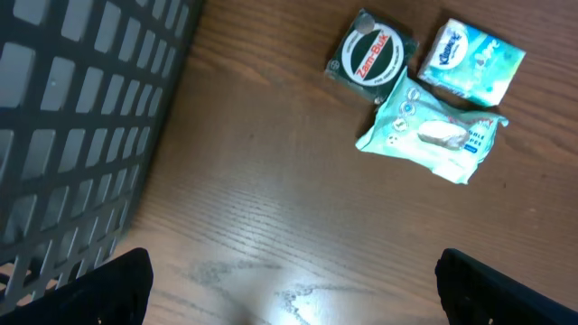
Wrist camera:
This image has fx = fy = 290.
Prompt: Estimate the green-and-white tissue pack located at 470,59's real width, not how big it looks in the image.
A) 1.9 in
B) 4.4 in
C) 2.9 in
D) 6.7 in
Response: C

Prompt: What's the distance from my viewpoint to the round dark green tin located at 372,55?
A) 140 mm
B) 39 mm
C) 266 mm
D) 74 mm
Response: C

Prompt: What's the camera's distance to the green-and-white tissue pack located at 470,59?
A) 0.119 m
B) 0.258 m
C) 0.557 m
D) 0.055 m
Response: B

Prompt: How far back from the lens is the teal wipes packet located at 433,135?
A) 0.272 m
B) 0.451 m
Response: A

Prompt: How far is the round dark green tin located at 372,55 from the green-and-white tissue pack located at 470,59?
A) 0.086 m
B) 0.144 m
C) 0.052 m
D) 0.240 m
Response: A

